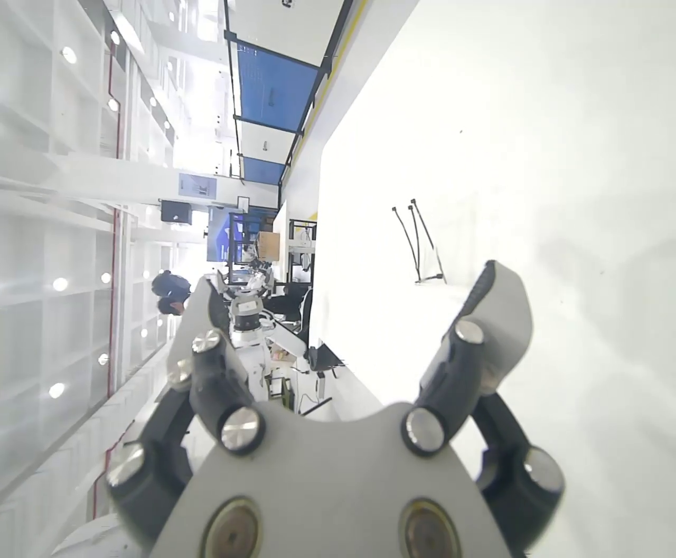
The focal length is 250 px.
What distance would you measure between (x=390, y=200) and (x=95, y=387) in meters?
6.83

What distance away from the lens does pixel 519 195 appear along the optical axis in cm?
20.3

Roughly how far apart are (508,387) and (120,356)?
695.7 cm

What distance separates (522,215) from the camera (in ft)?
0.66

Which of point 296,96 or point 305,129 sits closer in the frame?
point 296,96

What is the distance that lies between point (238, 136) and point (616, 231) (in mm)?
4518

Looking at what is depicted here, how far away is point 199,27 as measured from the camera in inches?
169.55

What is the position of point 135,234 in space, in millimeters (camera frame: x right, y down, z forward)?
(-4299, -688, 4868)

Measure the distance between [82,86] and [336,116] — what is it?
485.9 centimetres

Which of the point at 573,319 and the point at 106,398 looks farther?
the point at 106,398

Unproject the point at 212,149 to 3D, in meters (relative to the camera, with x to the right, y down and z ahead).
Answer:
(-2.933, -2.672, 5.317)

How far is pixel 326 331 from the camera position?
0.64m

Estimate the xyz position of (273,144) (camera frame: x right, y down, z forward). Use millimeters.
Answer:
(-1148, -2054, 3948)

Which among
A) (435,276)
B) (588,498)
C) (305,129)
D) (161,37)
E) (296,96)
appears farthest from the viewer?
(161,37)

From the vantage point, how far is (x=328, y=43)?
235.2 cm

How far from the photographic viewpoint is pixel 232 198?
15.446ft

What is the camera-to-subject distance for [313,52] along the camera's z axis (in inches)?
96.14

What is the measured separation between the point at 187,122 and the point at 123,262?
10.787ft

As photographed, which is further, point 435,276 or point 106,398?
point 106,398

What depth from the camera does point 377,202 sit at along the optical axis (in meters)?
0.42

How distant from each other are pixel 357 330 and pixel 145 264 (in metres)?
6.62

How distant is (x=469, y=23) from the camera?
0.813ft

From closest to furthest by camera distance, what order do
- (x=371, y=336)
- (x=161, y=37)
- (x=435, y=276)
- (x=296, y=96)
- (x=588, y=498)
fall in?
(x=588, y=498)
(x=435, y=276)
(x=371, y=336)
(x=296, y=96)
(x=161, y=37)
